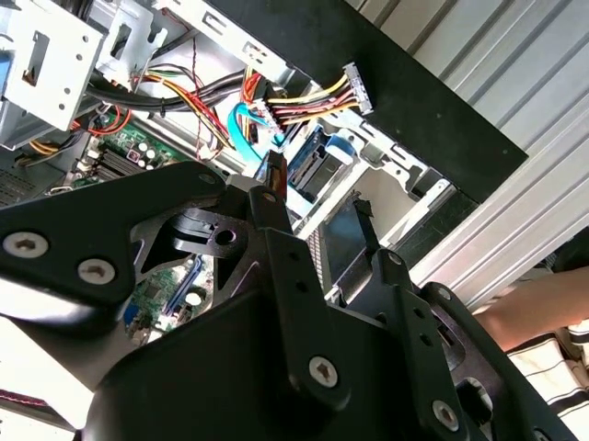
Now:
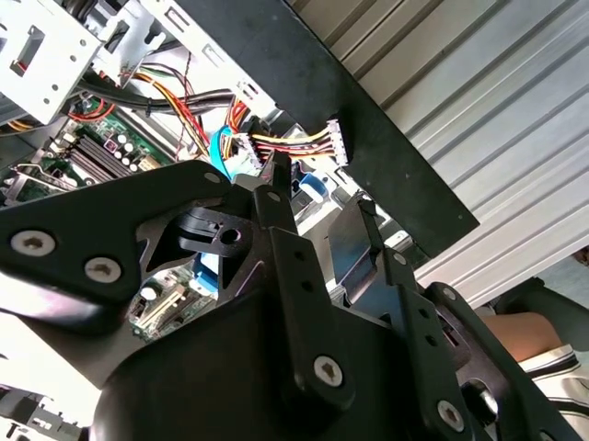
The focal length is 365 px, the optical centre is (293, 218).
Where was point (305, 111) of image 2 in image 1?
[318, 63]
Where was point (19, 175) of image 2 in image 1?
hidden
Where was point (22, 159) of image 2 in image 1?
[54, 184]
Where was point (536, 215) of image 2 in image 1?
[586, 153]
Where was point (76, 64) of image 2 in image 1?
[83, 63]
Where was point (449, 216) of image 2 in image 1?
[493, 153]
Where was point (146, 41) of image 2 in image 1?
[150, 40]
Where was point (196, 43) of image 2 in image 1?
[195, 13]
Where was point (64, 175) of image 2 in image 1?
hidden
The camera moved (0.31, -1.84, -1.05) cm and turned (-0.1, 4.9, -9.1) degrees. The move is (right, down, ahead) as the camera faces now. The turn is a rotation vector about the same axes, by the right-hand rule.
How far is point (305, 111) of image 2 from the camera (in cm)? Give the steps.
In image 1: (318, 63)
Lens distortion: small
Without the rotation = (318, 63) rotated by (0.1, -4.9, 9.1) degrees = (311, 66)
Disparity in y = 66 - 111 = -45 px
Pixels from centre = 66 - 218 = -152 px
Depth = (focal length * move down - pixels from centre * move ahead) / disparity = (365 * (-1.84) - (-152) * (-1.05)) / (-45) = (-671.6 - 159.6) / (-45) = -831.2 / (-45) = 18.5 cm
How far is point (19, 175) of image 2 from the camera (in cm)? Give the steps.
In image 1: hidden, so can't triangulate
Depth ~ 35.8 cm
